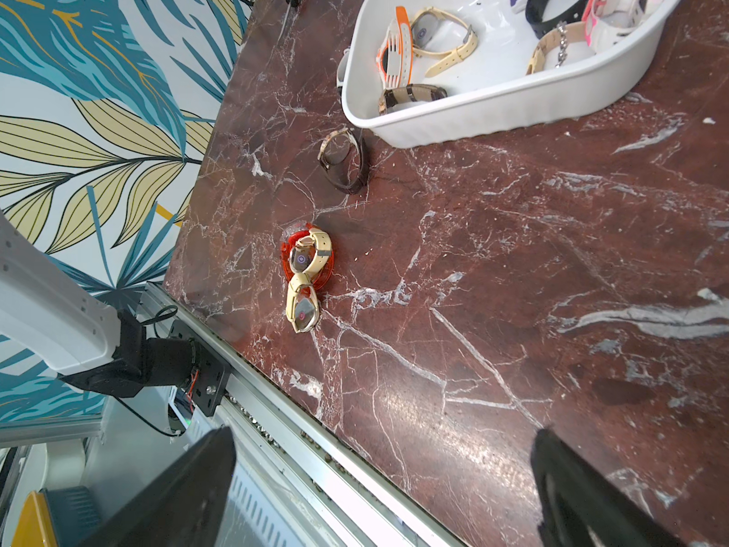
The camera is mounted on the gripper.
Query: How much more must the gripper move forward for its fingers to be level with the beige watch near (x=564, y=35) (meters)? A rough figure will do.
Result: around 0.22 m
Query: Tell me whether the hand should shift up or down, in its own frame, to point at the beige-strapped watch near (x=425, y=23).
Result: up
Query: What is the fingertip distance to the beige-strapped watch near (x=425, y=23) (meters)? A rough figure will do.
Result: around 0.37 m
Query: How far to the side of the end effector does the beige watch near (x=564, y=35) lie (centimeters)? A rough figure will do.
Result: right 14 cm
